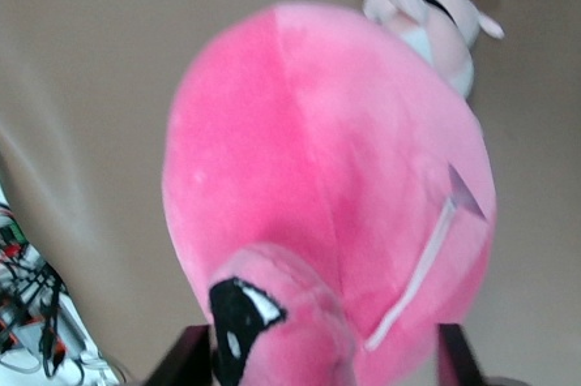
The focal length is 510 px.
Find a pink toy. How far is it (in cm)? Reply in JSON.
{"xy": [329, 194], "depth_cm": 14.5}
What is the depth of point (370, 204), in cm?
15.0
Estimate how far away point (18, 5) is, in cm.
54.0
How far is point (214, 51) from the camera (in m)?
0.17
